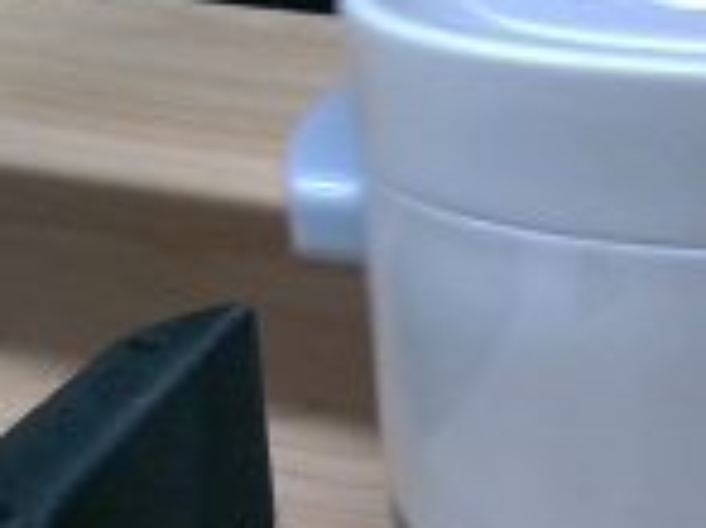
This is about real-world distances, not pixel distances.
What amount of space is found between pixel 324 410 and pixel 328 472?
2.2 centimetres

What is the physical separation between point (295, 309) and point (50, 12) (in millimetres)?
299

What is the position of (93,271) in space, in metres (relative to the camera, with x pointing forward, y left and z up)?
(0.336, 0.074, -0.002)

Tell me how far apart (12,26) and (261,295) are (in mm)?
275

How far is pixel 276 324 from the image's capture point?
0.990 feet

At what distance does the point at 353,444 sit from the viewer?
25.5 centimetres

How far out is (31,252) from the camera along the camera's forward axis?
348 mm

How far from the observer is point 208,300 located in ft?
1.04

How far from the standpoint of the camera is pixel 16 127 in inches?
16.88

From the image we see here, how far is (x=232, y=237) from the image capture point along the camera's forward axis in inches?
13.57

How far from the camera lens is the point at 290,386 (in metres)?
0.28

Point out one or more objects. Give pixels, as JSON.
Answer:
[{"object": "jar", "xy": [684, 405]}, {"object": "pale grey lid", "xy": [693, 16]}]

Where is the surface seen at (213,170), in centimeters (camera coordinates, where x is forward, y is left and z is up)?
(38.5, 4.6, 3.3)

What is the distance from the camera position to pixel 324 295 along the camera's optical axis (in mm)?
311
